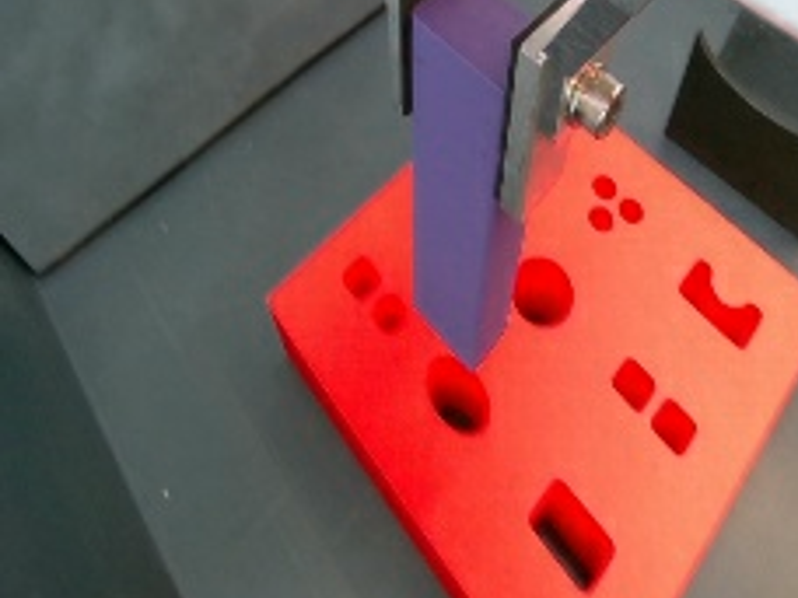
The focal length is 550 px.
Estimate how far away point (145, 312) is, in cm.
36.8
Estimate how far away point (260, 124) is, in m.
0.45
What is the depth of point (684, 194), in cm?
34.2
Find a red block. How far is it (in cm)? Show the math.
Position in the image: (568, 491)
Edges: (414, 533), (693, 197)
Span in the image = √((693 - 414)² + (533 - 197)²) = 437 px
Real span ≈ 22.5 cm
Distance from the camera = focal length · real span / span in the image = 550 · 22.5 / 437 = 28.3 cm
